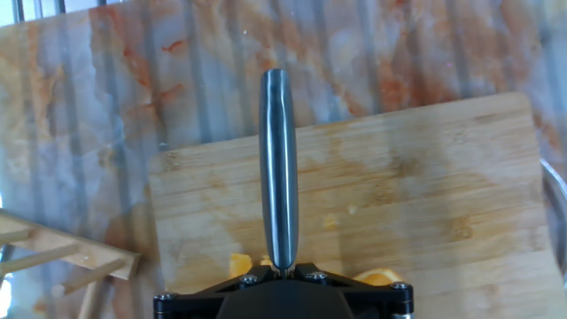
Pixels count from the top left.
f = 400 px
The distance separating the surface at x=68, y=42 and the surface at x=26, y=301 is roughly 23.7 cm.
The z-distance from the camera to the surface at x=248, y=15 is 36.7 cm.
The distance from the camera to the surface at x=460, y=172 is 34.2 cm.
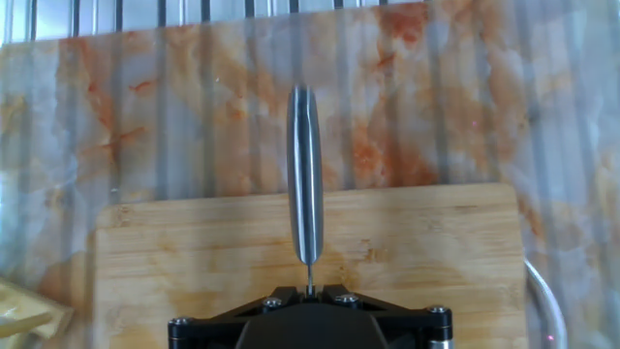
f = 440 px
The distance separating the surface at x=155, y=141 and the surface at x=588, y=186 is roughly 36.3 cm.
The z-distance from the camera to the surface at x=423, y=80 is 37.6 cm.
The distance from the camera to the surface at x=570, y=14 is 38.0 cm.
